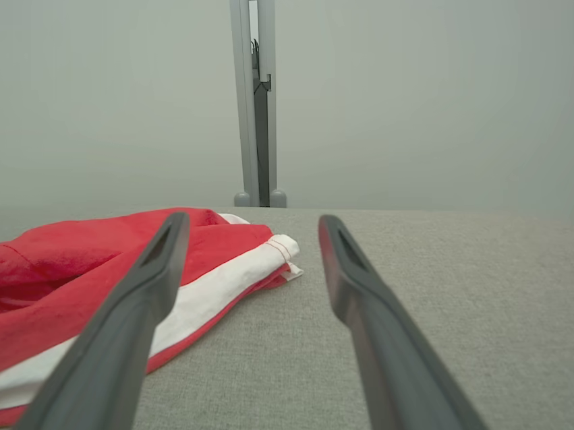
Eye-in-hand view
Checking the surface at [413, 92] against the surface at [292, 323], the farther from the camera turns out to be the surface at [413, 92].
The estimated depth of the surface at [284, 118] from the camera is 70.6 cm.
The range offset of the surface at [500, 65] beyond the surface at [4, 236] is 27.2 cm.
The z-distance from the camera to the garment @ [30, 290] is 20.6 cm.
